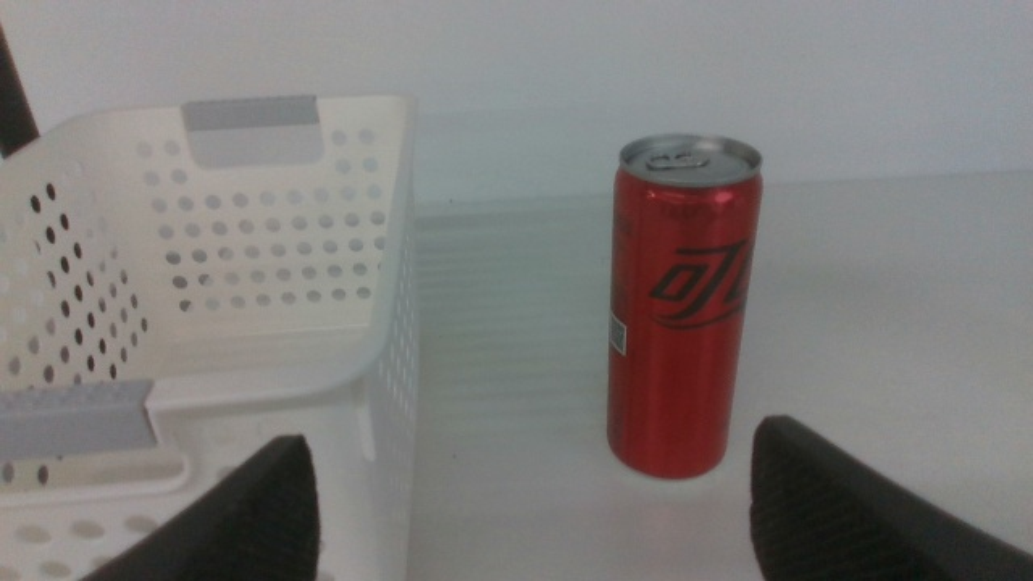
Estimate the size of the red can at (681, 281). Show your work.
Physical size ≈ 15.3 cm
Endpoints: (667, 477), (692, 136)
Size in the image = √((692 − 667)² + (477 − 136)²) = 342 px
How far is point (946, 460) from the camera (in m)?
0.338
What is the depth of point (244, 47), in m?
0.564
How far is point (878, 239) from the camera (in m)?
0.550
